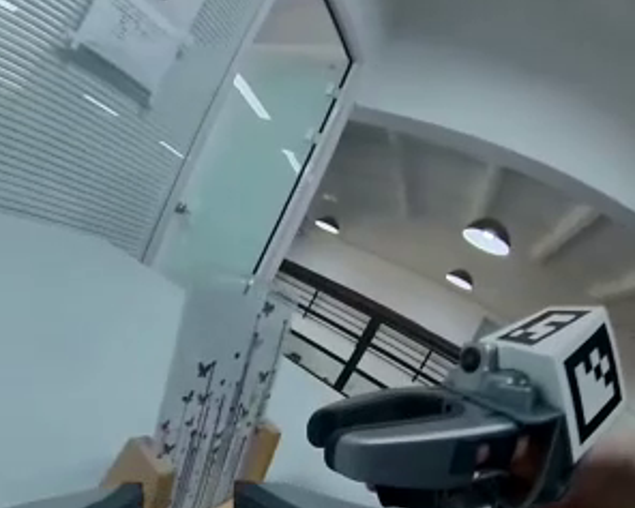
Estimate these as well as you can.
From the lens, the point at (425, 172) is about 483.4 cm away.
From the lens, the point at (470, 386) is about 21.6 cm away.
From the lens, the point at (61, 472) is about 11.3 cm away.
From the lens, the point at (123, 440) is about 17.2 cm away.
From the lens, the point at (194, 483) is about 12.1 cm away.
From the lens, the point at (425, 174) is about 485.8 cm away.
